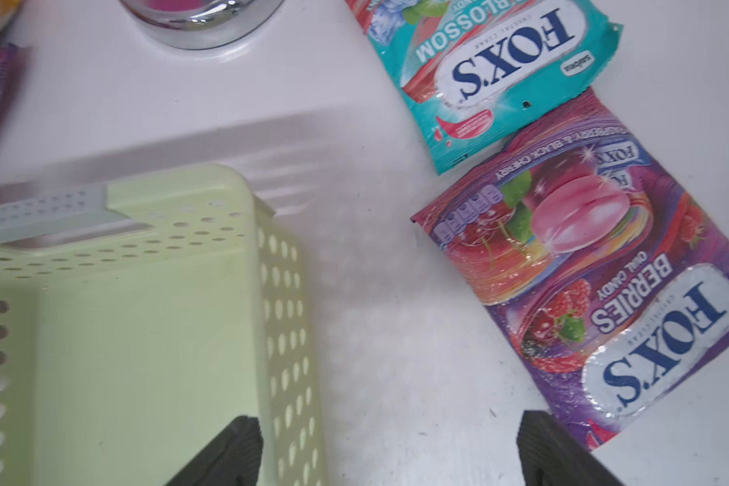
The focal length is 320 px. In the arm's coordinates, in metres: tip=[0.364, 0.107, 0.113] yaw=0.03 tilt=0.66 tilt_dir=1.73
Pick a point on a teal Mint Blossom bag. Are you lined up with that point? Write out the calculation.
Teal Mint Blossom bag: pixel (481, 43)
Where the gripper would land if lowered straight down: (389, 366)
Error right in the picture ≈ 0.060 m
Error up in the picture ≈ 0.185 m
Picture right, in the arm's axes = (cos(yaw), sin(yaw)) = (cos(0.03), sin(0.03)) = (1.000, 0.030)
Picture up, in the arm's axes = (-sin(yaw), cos(yaw)) = (-0.030, 1.000)
Move = error right × picture right + error up × picture up = 0.060 × (1.000, 0.030) + 0.185 × (-0.030, 1.000) = (0.054, 0.187) m
Target = tip + move = (0.364, 0.107) + (0.054, 0.187) = (0.418, 0.294) m
Length of the move = √(0.054² + 0.187²) = 0.195 m
Lined up (within 0.02 m)? 0.195 ≥ 0.02, so no
